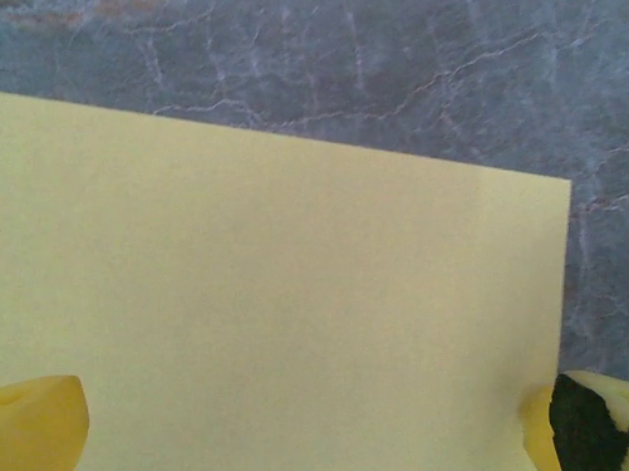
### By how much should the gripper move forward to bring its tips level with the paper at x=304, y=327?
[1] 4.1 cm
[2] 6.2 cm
[1] 4.1 cm

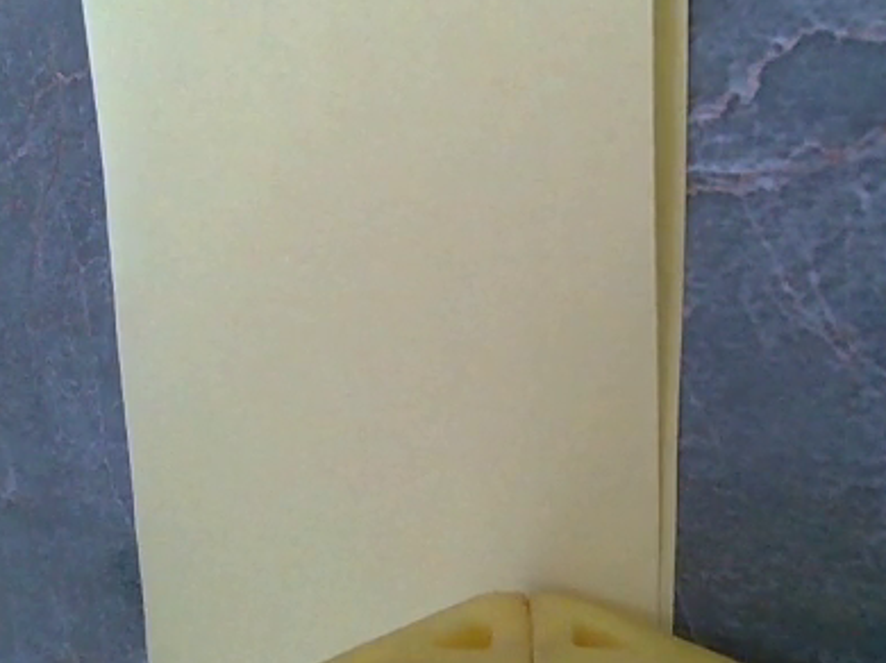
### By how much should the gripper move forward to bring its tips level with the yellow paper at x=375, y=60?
0.9 cm.

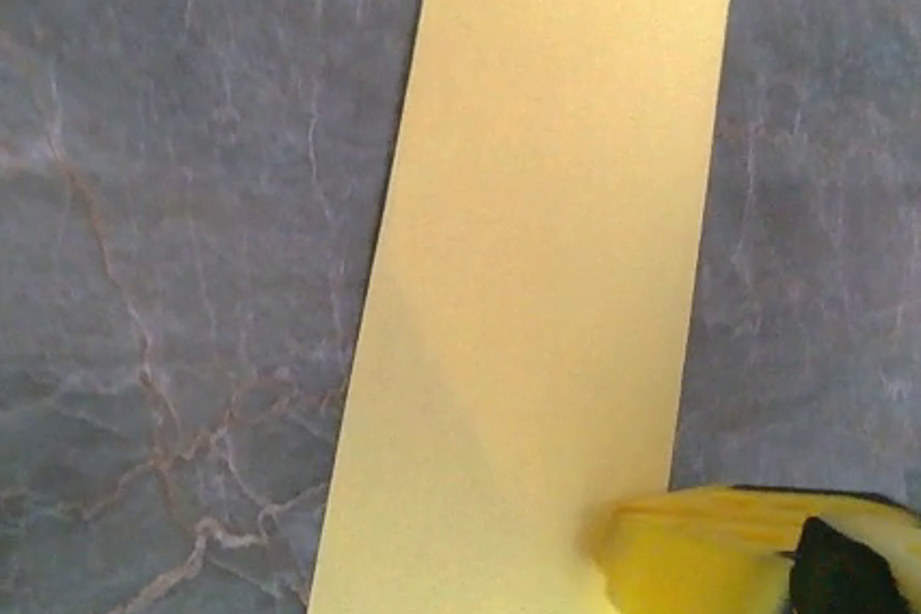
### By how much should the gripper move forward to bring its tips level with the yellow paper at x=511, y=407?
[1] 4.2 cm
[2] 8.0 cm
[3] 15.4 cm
[2] 8.0 cm

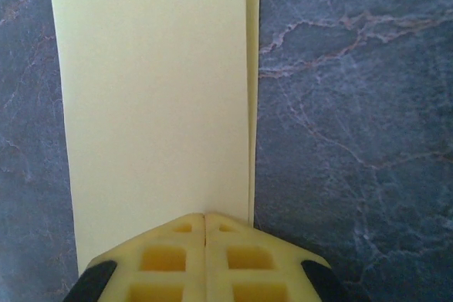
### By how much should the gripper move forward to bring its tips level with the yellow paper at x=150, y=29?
0.9 cm.

